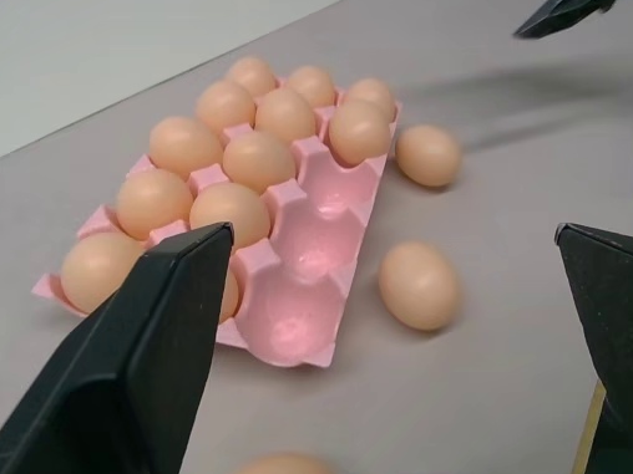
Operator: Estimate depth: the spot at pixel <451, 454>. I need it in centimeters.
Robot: Approx. 19.8 cm
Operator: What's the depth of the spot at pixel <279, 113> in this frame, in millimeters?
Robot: Approx. 299 mm
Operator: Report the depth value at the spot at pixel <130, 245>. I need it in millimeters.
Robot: Approx. 226 mm
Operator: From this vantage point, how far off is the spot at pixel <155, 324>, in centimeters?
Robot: Approx. 6.7 cm
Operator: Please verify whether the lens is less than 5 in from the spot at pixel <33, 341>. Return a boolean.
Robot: False
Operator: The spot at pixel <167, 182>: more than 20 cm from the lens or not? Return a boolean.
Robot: True
